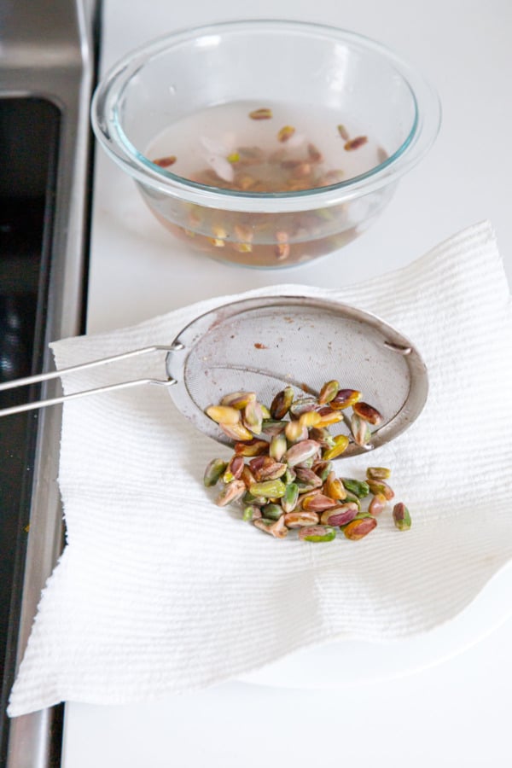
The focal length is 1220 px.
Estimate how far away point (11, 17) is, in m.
0.833
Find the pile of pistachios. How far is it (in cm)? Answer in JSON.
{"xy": [299, 465], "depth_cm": 60.8}
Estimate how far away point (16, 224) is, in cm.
75.5
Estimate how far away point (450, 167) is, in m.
0.788
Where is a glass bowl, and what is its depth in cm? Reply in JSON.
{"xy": [265, 135], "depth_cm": 74.4}
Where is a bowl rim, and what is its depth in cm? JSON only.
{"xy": [241, 198], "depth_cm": 63.6}
